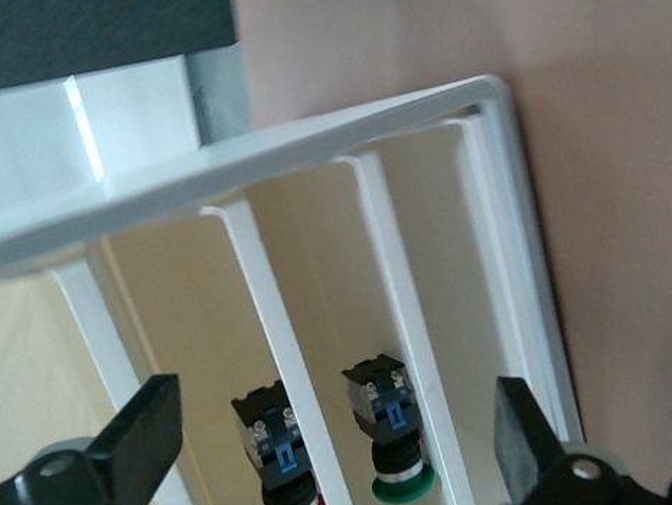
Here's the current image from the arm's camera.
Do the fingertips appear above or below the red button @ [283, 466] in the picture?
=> In the picture, the fingertips are above the red button @ [283, 466].
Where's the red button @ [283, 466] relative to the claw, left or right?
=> Left.
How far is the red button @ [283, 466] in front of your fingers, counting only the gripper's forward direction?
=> About 11.8 cm, forward only.
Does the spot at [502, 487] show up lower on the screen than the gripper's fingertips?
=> Yes.
